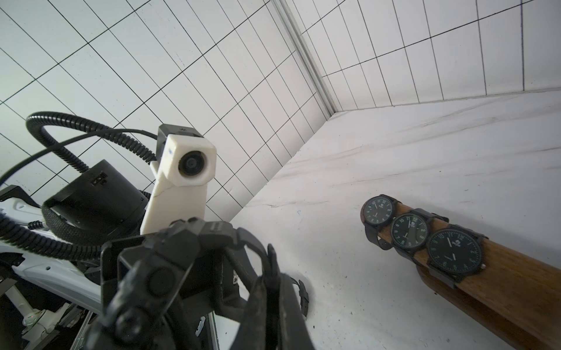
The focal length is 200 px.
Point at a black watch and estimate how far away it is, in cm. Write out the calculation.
Position in the image: (378, 210)
Edges: (374, 243), (381, 194)
Span in the image = √((381 − 374)² + (243 − 194)²) = 49 px
Real span ≈ 6.6 cm
Depth = focal length × real span / span in the image = 200 × 6.6 / 49 = 26.9 cm
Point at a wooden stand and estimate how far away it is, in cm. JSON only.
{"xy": [493, 298], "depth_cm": 16.4}
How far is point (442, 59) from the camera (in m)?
0.439
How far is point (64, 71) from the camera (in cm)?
50.0
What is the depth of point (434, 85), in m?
0.483
